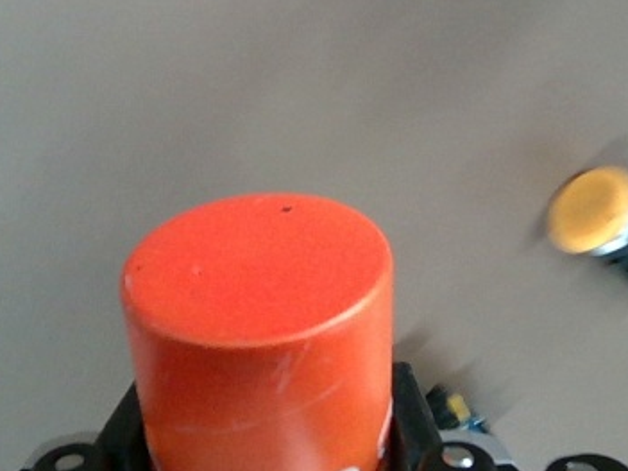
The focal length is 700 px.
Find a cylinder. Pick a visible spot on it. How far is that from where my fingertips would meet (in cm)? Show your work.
Where the fingertips would meet: pixel (280, 397), depth: about 16.4 cm
Cylinder: pixel (256, 296), depth: about 10.2 cm
Ahead = object depth - fingertip depth = 10.2 - 16.4 = -6.2 cm
Right of the fingertips: about 0.0 cm
Down from the fingertips: about -3.8 cm
Total distance = sqrt(ahead^2 + right^2 + down^2) = sqrt((-6.2)^2 + 0.0^2 + (-3.8)^2) = 7.3 cm
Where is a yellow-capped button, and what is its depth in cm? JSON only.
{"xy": [594, 208], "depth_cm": 28.8}
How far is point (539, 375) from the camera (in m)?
0.34
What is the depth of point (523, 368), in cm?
34.0
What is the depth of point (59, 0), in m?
0.23
